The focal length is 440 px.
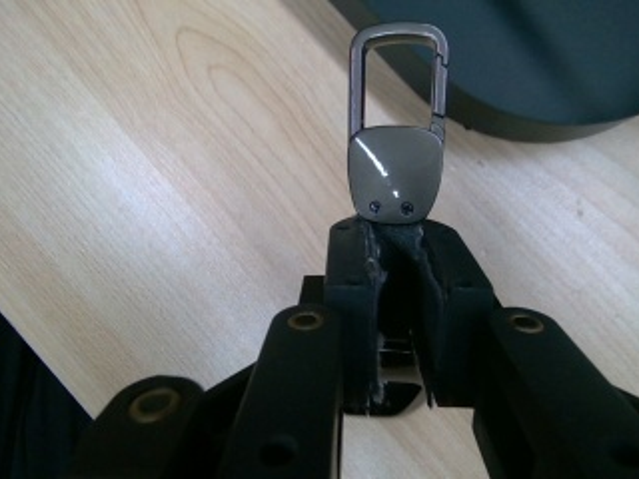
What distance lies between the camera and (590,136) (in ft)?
0.572

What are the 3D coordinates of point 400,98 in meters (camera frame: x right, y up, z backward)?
(0.035, 0.060, -0.182)

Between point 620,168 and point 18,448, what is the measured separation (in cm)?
30.6

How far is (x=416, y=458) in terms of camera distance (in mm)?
179

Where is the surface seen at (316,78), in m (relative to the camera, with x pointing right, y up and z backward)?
(-0.001, 0.068, -0.185)

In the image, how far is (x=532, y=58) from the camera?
0.575 ft

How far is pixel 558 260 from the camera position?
0.574ft

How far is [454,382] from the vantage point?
0.079m

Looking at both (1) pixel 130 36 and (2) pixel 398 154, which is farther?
(1) pixel 130 36

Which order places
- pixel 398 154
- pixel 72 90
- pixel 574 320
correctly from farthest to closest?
1. pixel 72 90
2. pixel 574 320
3. pixel 398 154

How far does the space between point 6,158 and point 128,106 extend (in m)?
0.058

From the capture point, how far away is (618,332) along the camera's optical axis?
0.565ft

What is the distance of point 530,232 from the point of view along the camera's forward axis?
0.578ft

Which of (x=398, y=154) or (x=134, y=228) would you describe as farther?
(x=134, y=228)

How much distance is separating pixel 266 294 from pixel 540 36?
15.9 centimetres

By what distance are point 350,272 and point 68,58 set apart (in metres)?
0.182

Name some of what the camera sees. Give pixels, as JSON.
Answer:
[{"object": "metal key-ring clip", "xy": [394, 150]}]

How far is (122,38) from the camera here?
0.635ft
